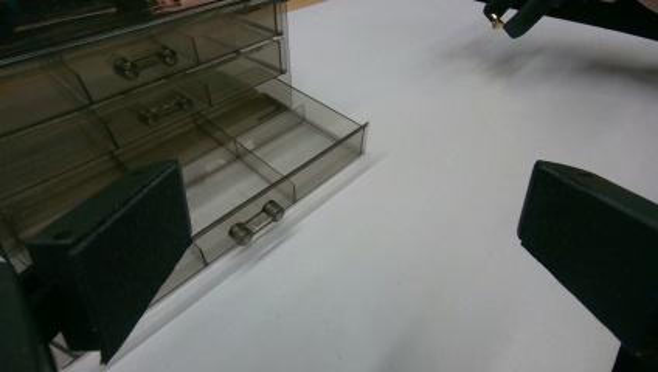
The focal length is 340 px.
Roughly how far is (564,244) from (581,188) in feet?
0.044

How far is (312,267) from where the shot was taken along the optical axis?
0.202 m

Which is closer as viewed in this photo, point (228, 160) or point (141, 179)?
point (141, 179)

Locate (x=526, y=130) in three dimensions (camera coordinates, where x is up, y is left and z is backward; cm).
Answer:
(5.1, -18.3, -31.0)

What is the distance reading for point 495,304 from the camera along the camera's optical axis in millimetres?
186

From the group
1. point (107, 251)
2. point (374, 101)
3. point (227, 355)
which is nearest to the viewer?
point (107, 251)

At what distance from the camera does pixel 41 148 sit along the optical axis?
18.6cm

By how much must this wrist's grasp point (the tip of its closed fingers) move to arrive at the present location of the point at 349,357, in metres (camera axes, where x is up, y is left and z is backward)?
(-0.089, -0.005, -0.057)

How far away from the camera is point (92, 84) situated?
0.190 m

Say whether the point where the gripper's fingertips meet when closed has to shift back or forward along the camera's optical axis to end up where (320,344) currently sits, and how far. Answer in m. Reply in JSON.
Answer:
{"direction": "forward", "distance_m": 0.061}

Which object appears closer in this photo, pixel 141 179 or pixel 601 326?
pixel 141 179

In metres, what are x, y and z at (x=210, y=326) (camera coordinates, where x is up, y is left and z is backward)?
(-0.073, 0.062, -0.175)

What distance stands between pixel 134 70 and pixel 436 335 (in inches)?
8.82

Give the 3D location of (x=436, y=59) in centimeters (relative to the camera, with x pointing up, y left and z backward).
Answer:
(15.8, -13.4, -41.8)

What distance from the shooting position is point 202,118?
25.7cm

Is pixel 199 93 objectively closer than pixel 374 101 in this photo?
Yes

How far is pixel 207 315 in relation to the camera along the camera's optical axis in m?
0.179

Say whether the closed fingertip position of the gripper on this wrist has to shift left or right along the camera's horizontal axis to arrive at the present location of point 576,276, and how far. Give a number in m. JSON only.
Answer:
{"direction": "right", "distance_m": 0.049}

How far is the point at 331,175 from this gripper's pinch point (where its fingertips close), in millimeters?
152

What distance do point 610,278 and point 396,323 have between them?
12.7cm

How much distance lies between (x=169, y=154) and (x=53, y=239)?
217 millimetres

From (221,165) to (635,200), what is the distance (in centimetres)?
24.9

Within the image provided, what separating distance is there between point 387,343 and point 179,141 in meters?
0.198

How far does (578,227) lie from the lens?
7.1cm

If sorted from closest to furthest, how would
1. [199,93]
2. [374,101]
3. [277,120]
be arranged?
1. [199,93]
2. [277,120]
3. [374,101]

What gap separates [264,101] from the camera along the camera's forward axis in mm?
305

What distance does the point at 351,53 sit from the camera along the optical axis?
42.9 cm
